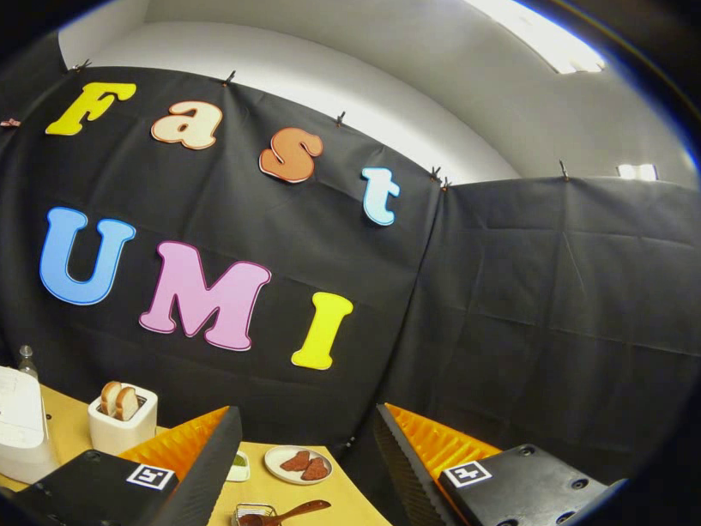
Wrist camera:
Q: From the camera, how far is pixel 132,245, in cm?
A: Maybe 62.7 cm.
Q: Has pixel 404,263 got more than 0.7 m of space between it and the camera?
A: yes
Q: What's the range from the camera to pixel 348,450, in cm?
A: About 95.5 cm.
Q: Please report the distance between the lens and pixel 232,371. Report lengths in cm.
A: Close to 76.0 cm.
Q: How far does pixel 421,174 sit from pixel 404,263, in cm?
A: Just about 58.1 cm.
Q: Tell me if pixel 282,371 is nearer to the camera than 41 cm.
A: no
